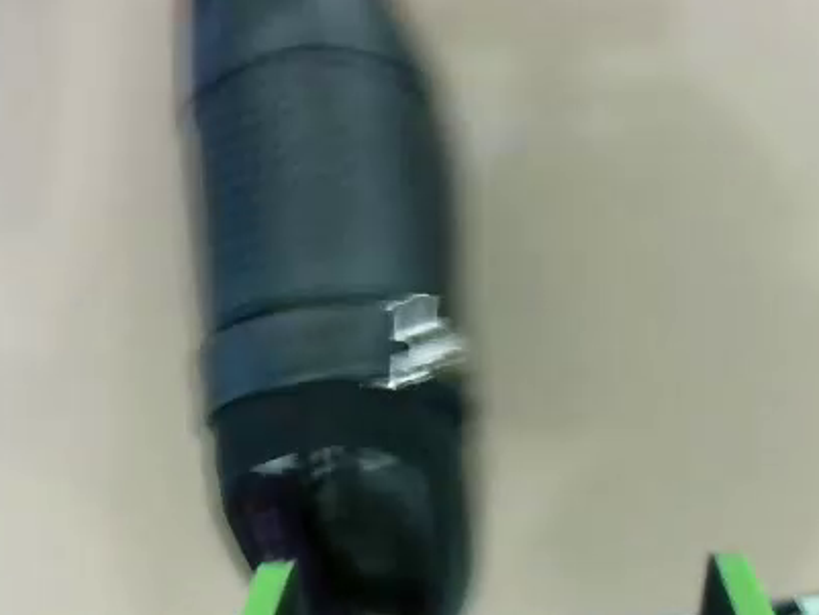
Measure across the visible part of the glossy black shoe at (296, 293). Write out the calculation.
Actual span ≈ 7.1 cm
Endpoints: (209, 298), (451, 285)
Apparent span = √((451 - 209)² + (298 - 285)²) = 242 px
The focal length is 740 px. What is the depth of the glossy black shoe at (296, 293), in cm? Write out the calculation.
Distance from the camera = focal length · actual span / apparent span = 740 · 7.1 / 242 = 21.7 cm
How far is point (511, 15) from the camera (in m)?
0.236
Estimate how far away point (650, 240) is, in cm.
27.1
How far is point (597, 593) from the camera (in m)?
0.336
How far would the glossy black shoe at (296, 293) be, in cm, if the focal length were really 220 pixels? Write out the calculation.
Distance from the camera = focal length · actual span / apparent span = 220 · 7.1 / 242 = 6.5 cm
